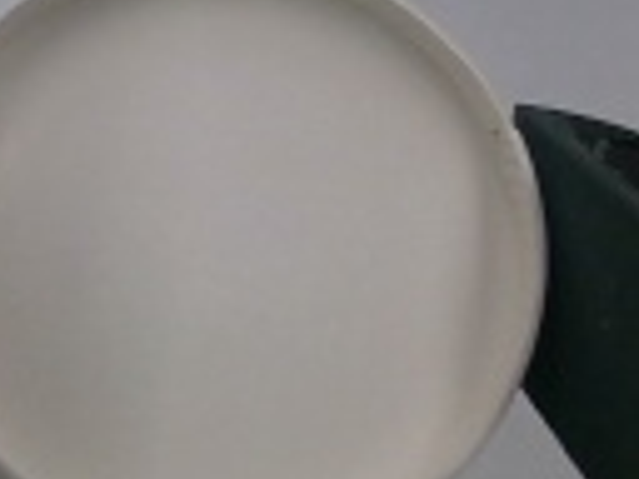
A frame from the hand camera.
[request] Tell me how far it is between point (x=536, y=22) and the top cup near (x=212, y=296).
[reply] Roughly 25.7 cm in a straight line.
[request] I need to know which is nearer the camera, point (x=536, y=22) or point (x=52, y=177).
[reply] Point (x=52, y=177) is the nearer one.
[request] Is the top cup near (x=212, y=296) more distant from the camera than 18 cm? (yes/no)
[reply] No
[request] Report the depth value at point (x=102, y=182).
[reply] Somewhere near 8.8 cm.
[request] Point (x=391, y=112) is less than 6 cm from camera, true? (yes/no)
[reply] No
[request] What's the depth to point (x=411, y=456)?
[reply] About 8.7 cm.
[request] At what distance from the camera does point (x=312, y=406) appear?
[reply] Maybe 8.6 cm.
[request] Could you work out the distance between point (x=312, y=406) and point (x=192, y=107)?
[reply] Somewhere around 2.6 cm.
